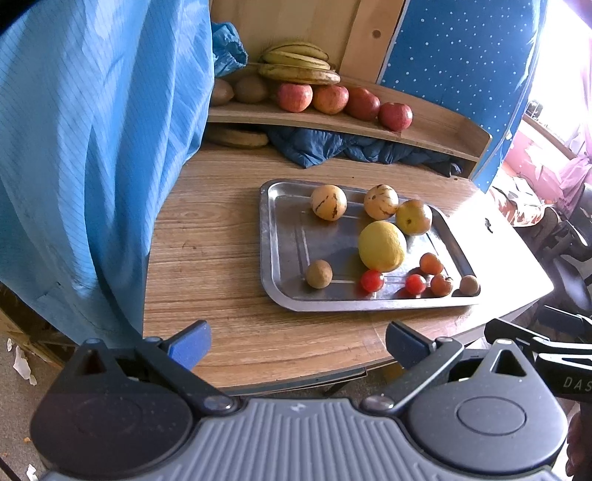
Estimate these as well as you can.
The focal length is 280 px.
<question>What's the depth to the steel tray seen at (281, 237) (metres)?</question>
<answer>0.313</answer>
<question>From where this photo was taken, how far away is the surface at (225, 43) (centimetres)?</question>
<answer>31.2</answer>
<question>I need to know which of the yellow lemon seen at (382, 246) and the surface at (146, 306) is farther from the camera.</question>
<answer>yellow lemon seen at (382, 246)</answer>
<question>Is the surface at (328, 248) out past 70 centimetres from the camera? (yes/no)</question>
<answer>no</answer>
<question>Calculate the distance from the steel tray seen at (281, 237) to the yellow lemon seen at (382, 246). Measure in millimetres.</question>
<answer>113</answer>
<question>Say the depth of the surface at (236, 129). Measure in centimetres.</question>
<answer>41.3</answer>
